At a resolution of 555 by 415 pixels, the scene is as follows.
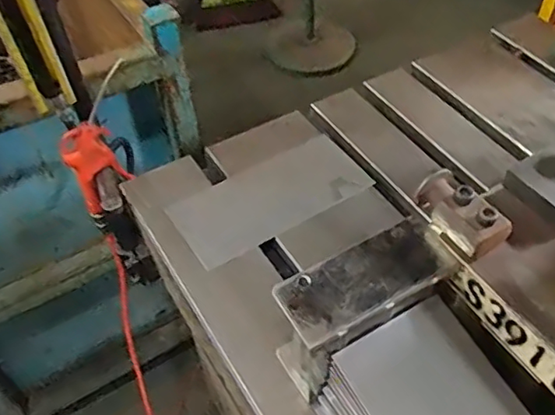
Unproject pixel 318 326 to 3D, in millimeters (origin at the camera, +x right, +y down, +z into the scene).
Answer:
(36, 103, 480)

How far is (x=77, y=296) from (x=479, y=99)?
36.56 inches

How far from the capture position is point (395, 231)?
547 millimetres

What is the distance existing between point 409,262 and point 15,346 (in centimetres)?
110.0

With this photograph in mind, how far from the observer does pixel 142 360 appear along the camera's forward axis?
1.609 metres

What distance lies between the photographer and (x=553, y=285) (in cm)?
49.9

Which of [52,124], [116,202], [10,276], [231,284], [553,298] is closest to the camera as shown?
[553,298]

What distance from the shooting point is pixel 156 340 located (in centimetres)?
160.7

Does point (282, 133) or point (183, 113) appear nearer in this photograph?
point (282, 133)

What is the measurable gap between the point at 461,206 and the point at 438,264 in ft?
0.191

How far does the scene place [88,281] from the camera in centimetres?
126.0

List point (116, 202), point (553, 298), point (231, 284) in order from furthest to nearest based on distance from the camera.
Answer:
point (116, 202) > point (231, 284) > point (553, 298)

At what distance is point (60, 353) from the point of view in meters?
1.416

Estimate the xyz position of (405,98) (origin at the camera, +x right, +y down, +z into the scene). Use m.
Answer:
(0.203, -0.172, 0.893)

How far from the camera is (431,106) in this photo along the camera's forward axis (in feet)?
2.943

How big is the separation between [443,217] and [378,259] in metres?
0.074

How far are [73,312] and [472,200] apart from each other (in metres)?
1.056

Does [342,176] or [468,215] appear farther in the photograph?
[342,176]

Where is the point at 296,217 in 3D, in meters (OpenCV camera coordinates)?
(0.025, 0.014, 0.729)

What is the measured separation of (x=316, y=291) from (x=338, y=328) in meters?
0.040

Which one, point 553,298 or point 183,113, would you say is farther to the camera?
point 183,113

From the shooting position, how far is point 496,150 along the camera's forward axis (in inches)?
32.56

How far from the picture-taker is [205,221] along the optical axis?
0.734 meters
